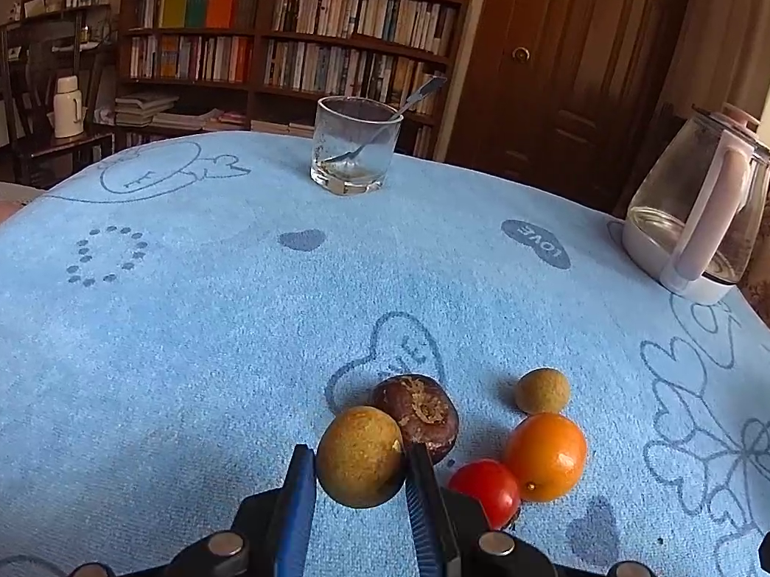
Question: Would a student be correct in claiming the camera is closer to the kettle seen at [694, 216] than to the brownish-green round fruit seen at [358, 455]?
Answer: no

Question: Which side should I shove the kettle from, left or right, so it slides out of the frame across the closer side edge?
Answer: left

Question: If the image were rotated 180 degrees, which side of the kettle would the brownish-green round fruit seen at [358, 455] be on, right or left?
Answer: right

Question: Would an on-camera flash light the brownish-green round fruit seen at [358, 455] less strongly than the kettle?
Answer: no

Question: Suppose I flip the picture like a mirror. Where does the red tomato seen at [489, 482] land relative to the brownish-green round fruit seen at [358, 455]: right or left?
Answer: left

